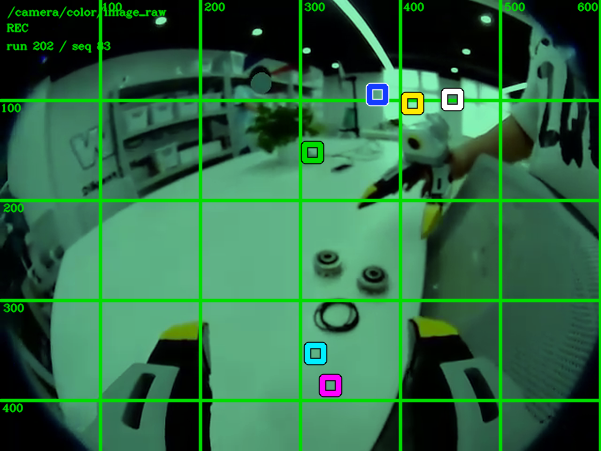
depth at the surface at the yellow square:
3.4 m
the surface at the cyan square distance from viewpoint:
0.2 m
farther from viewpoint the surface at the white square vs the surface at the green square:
the surface at the white square
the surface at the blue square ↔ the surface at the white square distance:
1.9 m
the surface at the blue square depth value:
3.8 m
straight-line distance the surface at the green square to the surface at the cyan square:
1.1 m
